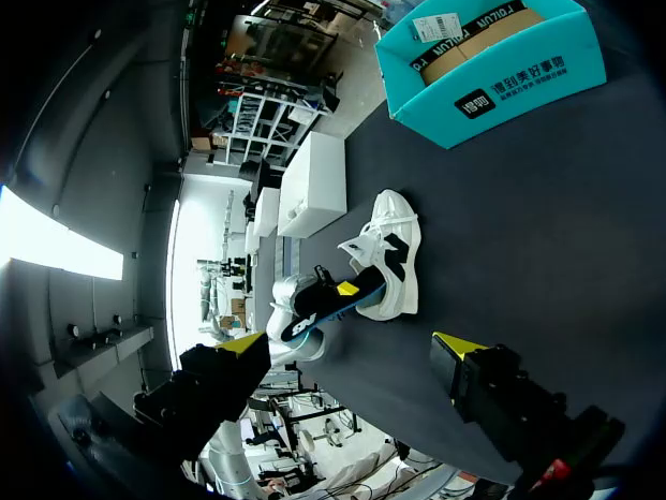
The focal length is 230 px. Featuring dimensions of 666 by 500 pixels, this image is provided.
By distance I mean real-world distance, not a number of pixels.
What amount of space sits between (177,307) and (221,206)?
2.42m

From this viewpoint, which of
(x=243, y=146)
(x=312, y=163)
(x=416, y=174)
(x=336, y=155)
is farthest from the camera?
(x=243, y=146)

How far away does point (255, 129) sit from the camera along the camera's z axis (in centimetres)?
382.2

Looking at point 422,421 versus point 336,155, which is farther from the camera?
point 336,155

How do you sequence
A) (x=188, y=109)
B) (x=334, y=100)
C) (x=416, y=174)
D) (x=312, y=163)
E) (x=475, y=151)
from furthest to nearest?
(x=188, y=109), (x=334, y=100), (x=312, y=163), (x=416, y=174), (x=475, y=151)

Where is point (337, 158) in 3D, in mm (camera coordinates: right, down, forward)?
(11, -326, 755)

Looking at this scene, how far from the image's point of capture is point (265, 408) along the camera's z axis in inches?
73.36

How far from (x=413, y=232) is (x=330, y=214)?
0.36 meters

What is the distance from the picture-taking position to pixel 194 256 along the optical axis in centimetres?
417.9

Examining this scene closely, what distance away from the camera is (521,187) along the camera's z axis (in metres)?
0.25

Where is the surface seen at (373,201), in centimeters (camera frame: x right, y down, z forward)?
(11.2, -13.6, 60.9)

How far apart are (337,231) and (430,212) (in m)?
0.41

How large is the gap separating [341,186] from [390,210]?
327 millimetres

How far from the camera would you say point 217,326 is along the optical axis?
4.748 feet

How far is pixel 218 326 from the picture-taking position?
1.47 m

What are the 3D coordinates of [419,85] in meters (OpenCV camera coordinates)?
(0.196, -0.395, 0.400)

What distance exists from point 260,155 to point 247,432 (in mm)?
6570

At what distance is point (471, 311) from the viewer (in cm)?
32.3

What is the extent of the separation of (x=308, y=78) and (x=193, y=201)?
349.2 cm

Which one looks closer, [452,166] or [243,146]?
[452,166]

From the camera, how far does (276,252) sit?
5.369 ft

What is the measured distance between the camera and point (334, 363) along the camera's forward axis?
74.7 centimetres

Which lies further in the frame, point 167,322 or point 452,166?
point 167,322
